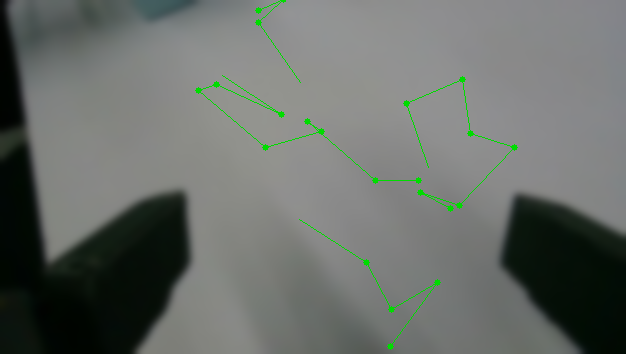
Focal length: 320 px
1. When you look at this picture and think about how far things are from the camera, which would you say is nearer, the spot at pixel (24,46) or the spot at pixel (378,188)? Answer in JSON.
{"answer": "spot at pixel (378,188)"}
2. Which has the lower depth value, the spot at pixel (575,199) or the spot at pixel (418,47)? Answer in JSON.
{"answer": "spot at pixel (575,199)"}
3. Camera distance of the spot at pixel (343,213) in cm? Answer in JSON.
{"answer_cm": 17.0}
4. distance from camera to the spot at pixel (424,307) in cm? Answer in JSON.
{"answer_cm": 13.7}
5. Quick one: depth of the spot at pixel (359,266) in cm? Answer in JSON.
{"answer_cm": 15.2}
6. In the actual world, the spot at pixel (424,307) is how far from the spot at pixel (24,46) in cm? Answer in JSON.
{"answer_cm": 46.4}
